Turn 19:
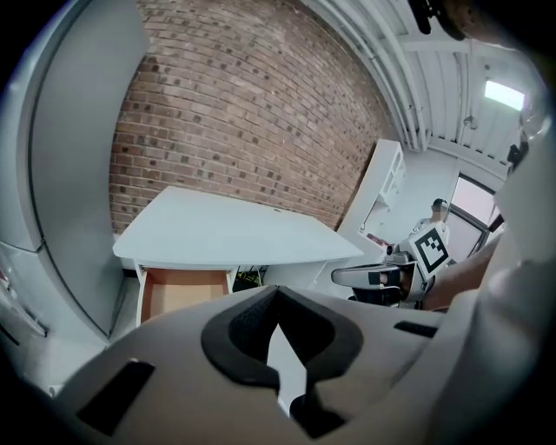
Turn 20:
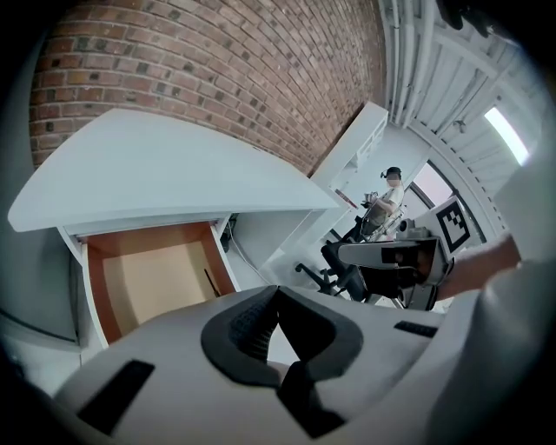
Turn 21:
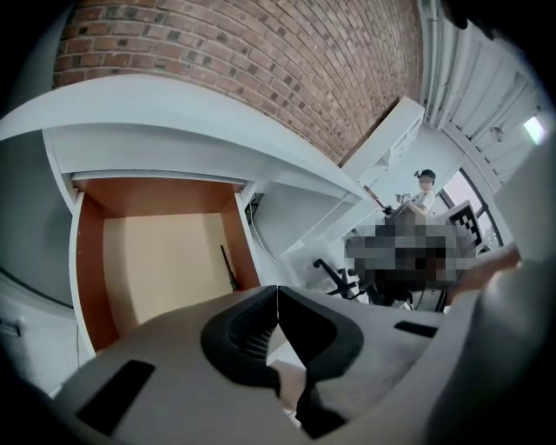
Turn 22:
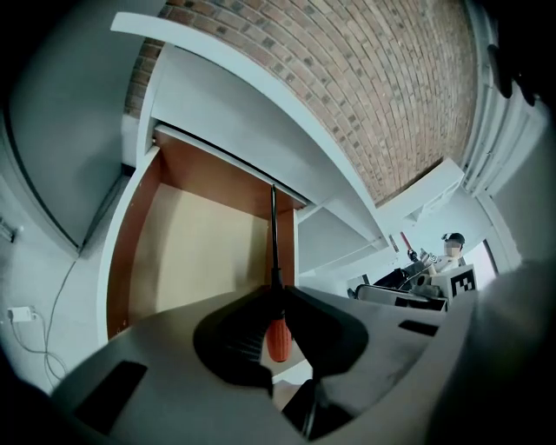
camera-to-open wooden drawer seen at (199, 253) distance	232mm
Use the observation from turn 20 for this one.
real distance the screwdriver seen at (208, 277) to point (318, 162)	1726mm
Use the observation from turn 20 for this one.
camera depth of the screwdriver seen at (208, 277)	336mm
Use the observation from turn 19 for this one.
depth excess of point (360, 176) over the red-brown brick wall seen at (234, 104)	865mm
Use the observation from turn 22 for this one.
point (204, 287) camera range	219mm
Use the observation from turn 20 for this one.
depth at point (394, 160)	1850mm
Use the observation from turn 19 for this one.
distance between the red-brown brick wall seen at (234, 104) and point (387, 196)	1885mm
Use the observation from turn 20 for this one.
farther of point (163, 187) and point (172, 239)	point (172, 239)
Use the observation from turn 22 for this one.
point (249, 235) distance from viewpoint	323mm
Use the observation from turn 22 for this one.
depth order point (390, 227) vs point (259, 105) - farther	point (390, 227)
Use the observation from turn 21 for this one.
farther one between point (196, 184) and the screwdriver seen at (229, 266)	the screwdriver seen at (229, 266)
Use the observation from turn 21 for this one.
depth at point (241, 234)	264mm
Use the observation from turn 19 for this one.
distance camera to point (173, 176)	626mm
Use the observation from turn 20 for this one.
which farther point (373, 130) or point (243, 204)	point (373, 130)
